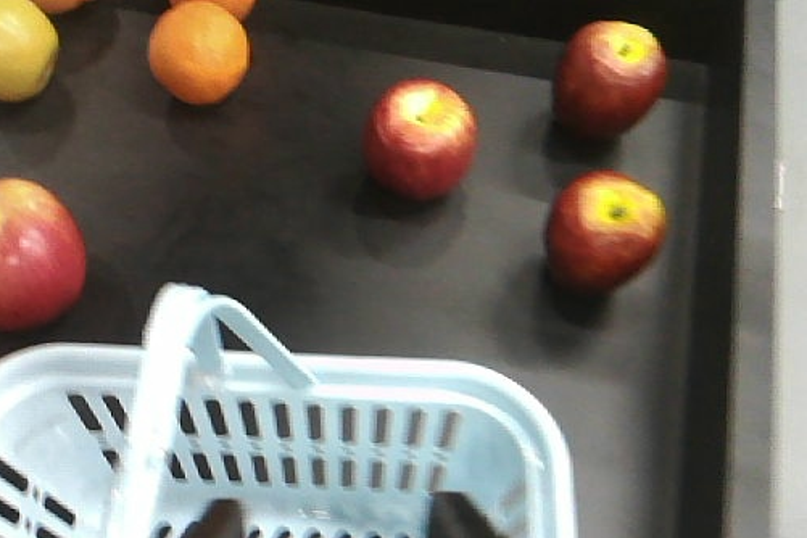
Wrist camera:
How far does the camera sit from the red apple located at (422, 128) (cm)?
53.6 centimeters

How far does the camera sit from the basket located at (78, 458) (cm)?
42.7 centimeters

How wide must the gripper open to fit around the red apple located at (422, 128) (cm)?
7.7 centimeters

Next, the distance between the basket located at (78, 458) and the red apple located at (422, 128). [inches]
12.1 inches

